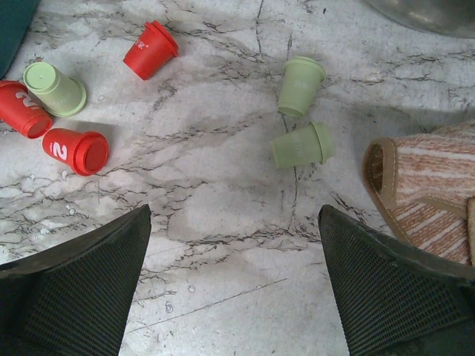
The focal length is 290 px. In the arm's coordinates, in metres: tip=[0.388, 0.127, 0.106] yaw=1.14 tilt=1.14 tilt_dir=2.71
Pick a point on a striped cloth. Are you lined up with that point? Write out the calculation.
Striped cloth: at (419, 176)
Where the gripper would land if lowered straight down: (232, 230)
Offset right in the image ≈ 0.122 m
Offset up in the image ≈ 0.030 m
Image right, in the arm's axes = (cos(yaw), sin(yaw)) = (cos(1.14), sin(1.14)) = (0.418, 0.909)
Image up, in the arm's axes = (-sin(yaw), cos(yaw)) = (-0.909, 0.418)
Move = offset right · image right + offset up · image up = 0.122 · (0.418, 0.909) + 0.030 · (-0.909, 0.418) = (0.024, 0.123) m
Goal = tip + move = (0.388, 0.127) + (0.024, 0.123) = (0.412, 0.250) m
Distance to move = √(0.024² + 0.123²) = 0.125 m
Lined up (within 0.02 m)? 0.125 ≥ 0.02, so no
